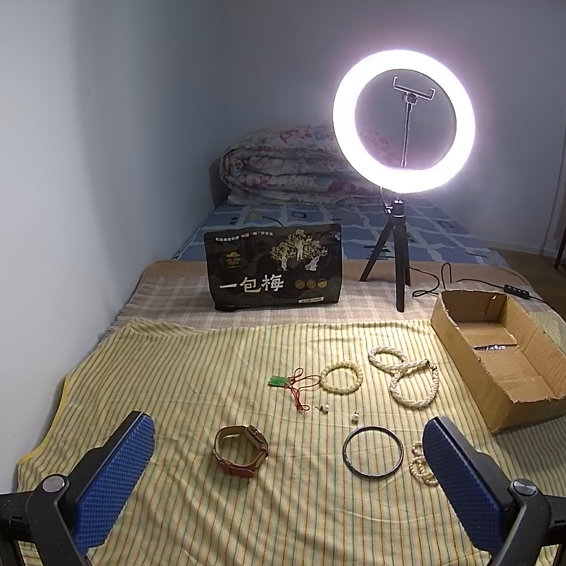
### Claim one says the black snack bag at (x=268, y=266) is the smaller object; claim two says the brown leather watch is the smaller object. Which is right, claim one or claim two?
Claim two.

### If you moved each item into the custom-cut foam slot meant for the other, which would refuse to go in, the brown leather watch or the black snack bag at (x=268, y=266)?
The black snack bag.

